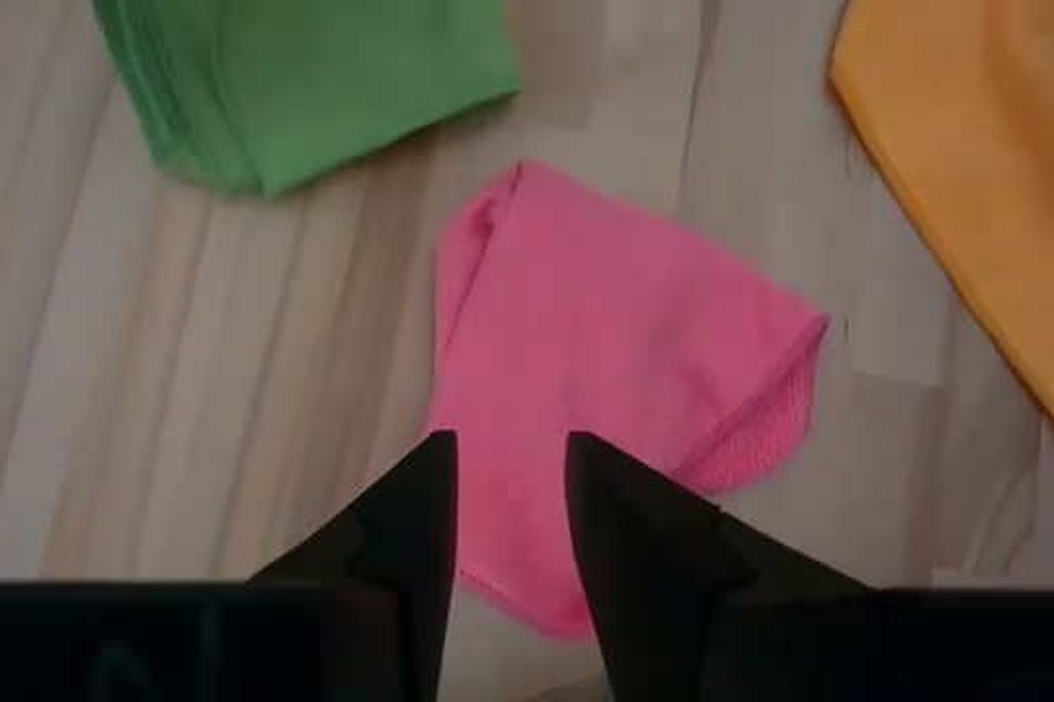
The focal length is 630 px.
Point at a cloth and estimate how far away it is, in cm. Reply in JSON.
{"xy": [280, 86], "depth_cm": 27.2}
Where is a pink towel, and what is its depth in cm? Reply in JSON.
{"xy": [619, 334], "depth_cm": 24.2}
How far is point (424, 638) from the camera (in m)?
0.071
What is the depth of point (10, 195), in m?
0.261
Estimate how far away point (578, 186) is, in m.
0.270
